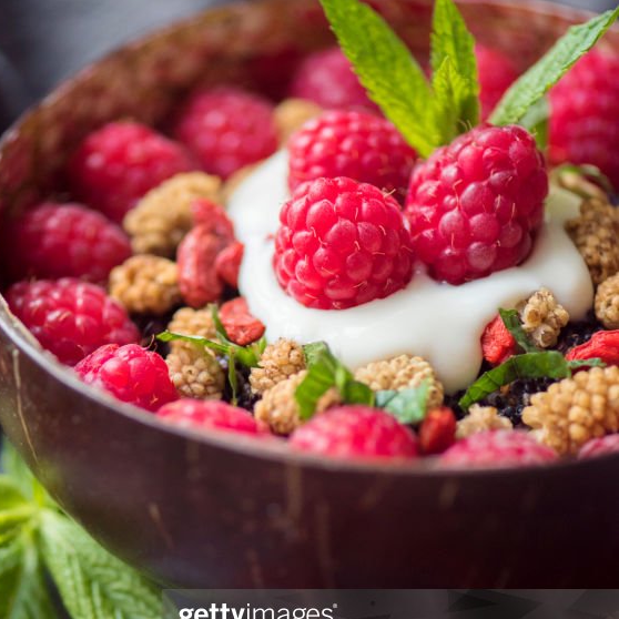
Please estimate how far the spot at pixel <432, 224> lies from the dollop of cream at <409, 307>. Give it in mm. 13
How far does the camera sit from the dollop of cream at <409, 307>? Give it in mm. 294
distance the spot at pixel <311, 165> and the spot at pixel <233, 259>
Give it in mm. 19
